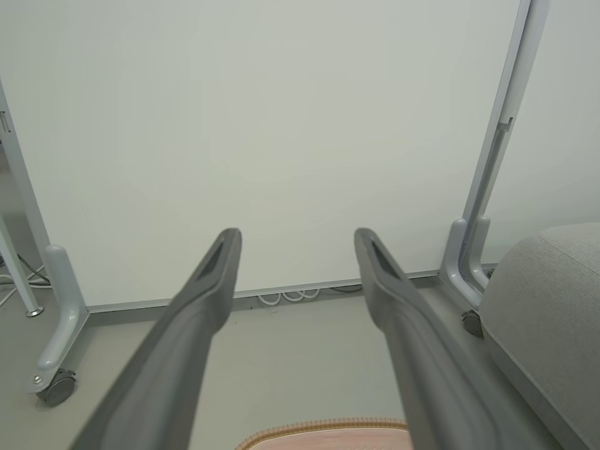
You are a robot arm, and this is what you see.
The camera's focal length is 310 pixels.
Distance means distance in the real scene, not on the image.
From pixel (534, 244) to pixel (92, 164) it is 83 centimeters.
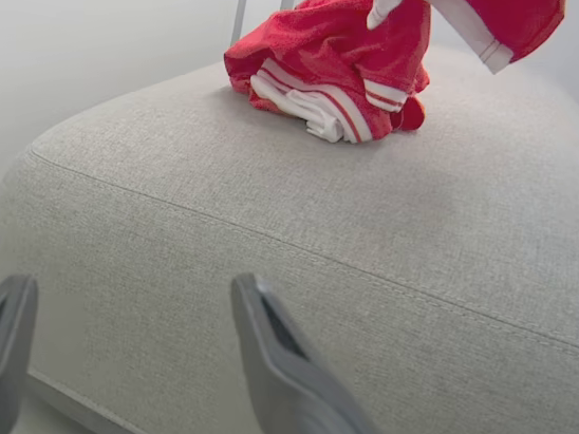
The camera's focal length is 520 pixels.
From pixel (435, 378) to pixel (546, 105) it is 54 centimeters.
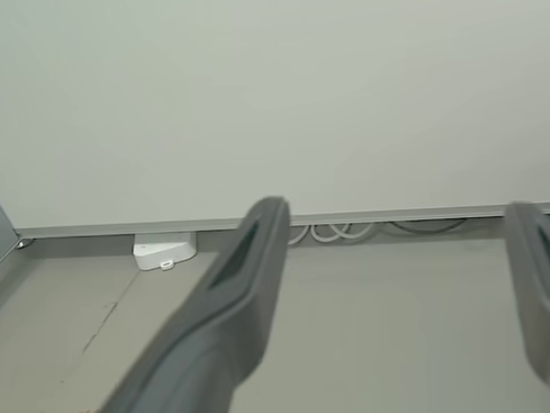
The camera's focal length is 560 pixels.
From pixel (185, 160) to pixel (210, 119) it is 8 centimeters.
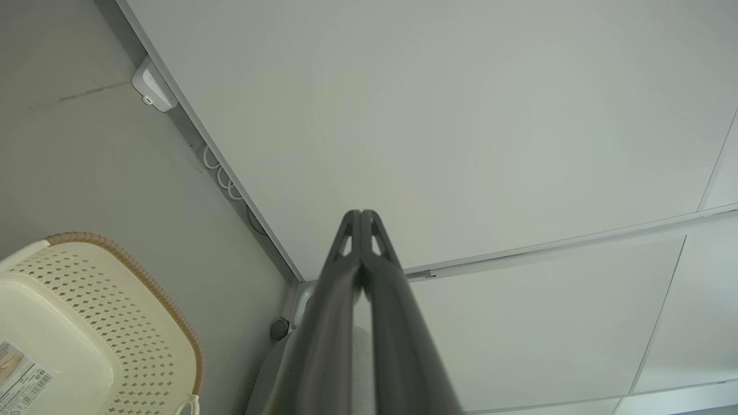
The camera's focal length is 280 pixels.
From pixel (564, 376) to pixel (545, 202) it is 102 centimeters.
